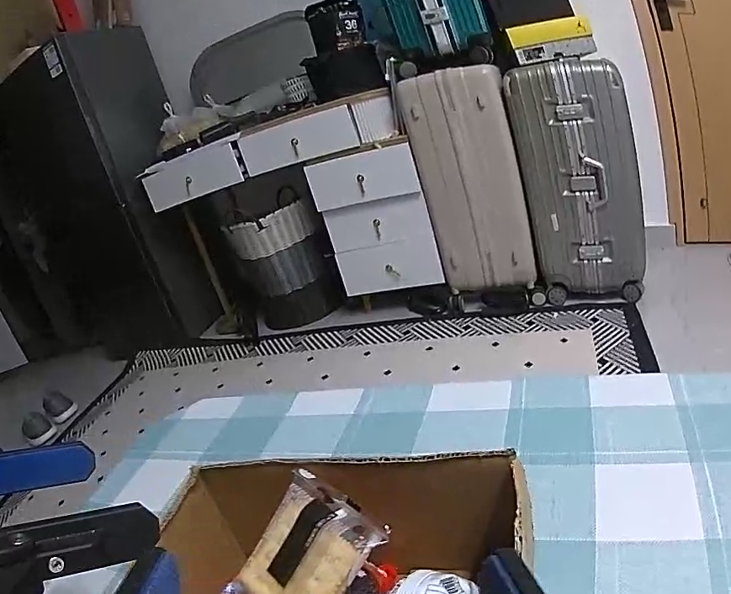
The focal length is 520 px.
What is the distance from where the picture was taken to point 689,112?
1755mm

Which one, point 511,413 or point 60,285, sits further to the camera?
point 60,285

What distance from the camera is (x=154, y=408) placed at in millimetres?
1765

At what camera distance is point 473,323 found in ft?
5.514

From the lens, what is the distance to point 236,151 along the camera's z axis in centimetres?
174.7

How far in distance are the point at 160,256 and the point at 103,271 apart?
35.0 centimetres

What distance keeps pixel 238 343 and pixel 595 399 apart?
1.810 meters

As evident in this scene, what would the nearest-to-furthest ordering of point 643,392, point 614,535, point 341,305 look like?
1. point 614,535
2. point 643,392
3. point 341,305

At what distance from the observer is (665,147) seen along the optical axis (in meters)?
1.851

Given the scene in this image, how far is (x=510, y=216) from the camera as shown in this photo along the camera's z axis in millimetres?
1605

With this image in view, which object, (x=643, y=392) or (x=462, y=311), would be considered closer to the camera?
(x=643, y=392)

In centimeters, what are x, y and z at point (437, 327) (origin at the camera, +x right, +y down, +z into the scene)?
(23.8, 9.9, 171.7)

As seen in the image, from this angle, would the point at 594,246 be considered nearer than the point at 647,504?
No

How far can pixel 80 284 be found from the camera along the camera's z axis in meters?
2.318

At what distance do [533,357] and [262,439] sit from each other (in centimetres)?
105.7

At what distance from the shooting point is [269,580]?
9.72 inches

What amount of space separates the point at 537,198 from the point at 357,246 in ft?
2.117

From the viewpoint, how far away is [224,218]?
85.61 inches

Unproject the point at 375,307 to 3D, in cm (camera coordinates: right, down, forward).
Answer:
(3.9, 4.1, 201.1)

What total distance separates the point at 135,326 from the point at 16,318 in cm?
112.0

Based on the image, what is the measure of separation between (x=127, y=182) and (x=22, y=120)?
68.3cm

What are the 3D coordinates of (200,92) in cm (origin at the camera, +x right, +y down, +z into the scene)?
(-70.7, -96.1, 214.2)

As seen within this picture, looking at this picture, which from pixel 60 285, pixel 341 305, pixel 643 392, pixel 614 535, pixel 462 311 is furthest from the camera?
pixel 60 285
